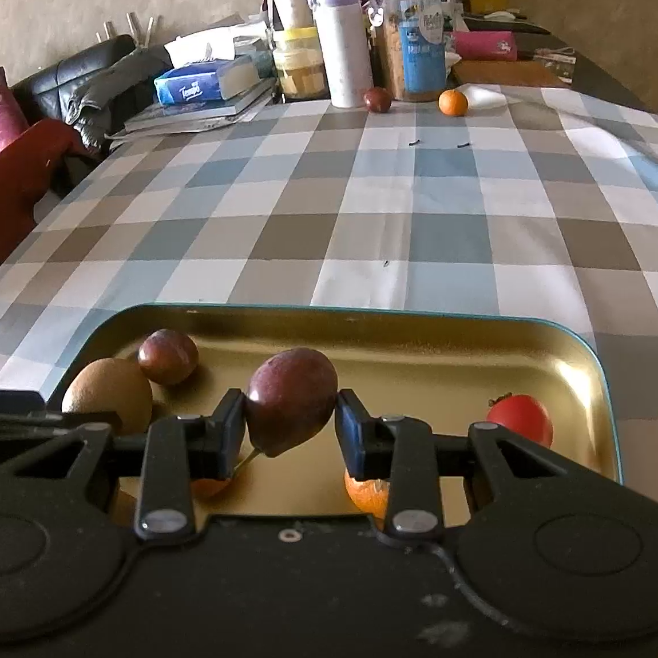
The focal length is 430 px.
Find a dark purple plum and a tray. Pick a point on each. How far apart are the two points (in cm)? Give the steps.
Dark purple plum: at (292, 401), depth ~ 12.5 cm
Tray: at (454, 332), depth ~ 22.6 cm
Difference across the image ~ 9.1 cm
Depth difference = 22.6 - 12.5 = 10.1 cm
Total distance = sqrt(difference across the image**2 + depth difference**2) = sqrt(9.1**2 + 10.1**2) = 13.6 cm
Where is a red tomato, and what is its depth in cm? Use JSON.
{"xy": [520, 419], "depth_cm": 17.3}
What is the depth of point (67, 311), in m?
0.354
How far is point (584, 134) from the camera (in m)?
0.404
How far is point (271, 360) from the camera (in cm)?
13.5
